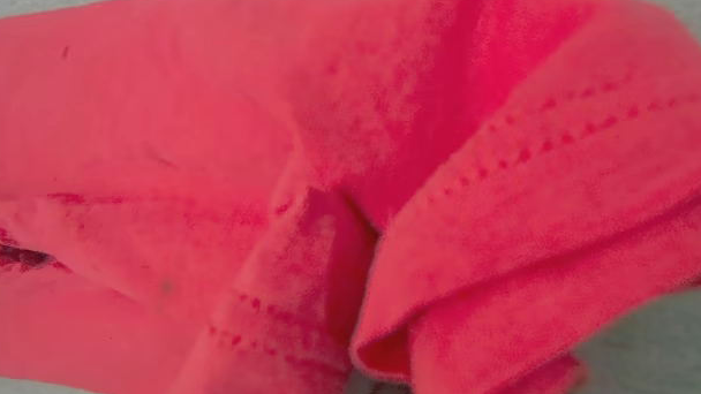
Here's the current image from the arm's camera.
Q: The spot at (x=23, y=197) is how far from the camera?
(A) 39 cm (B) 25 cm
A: B
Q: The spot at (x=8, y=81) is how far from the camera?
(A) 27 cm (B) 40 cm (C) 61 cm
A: A
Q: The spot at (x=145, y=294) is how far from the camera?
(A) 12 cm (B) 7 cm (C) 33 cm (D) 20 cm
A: D
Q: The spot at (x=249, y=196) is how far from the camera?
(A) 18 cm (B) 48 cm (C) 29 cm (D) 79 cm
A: A
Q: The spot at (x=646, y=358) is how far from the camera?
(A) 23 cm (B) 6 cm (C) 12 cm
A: C
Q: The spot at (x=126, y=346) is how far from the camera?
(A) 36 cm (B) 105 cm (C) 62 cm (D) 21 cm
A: D
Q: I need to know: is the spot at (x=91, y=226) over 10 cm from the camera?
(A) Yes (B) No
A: A
